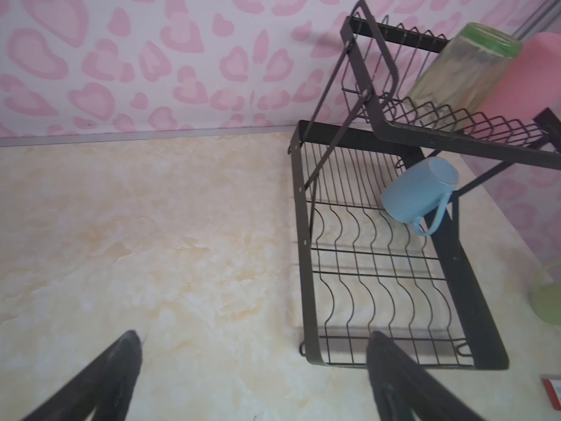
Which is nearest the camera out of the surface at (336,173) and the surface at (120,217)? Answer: The surface at (120,217)
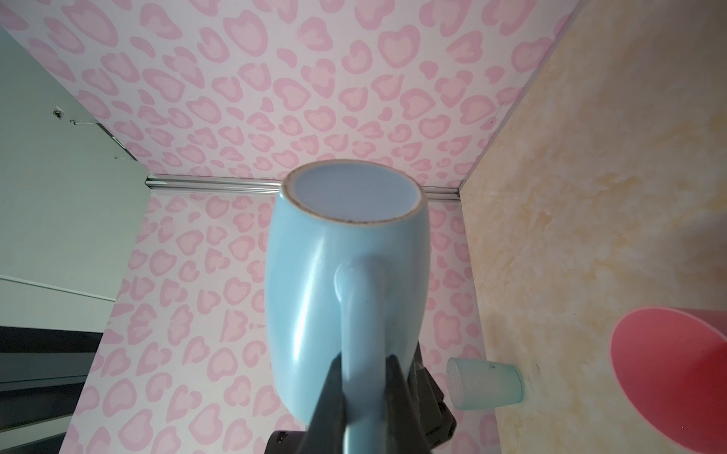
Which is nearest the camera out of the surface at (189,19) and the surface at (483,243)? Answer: The surface at (189,19)
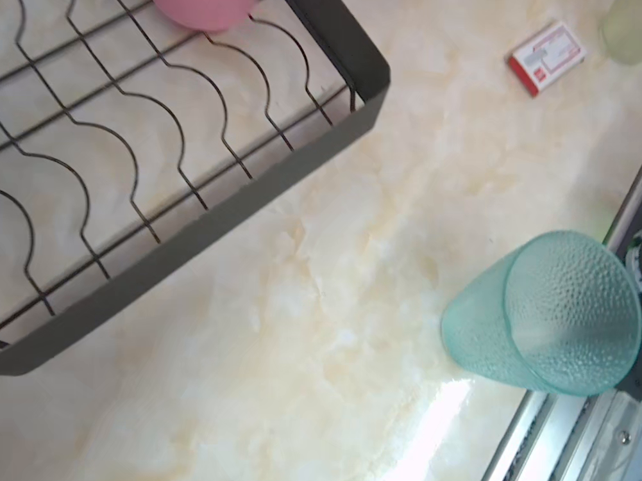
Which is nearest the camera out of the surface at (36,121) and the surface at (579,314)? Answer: The surface at (579,314)
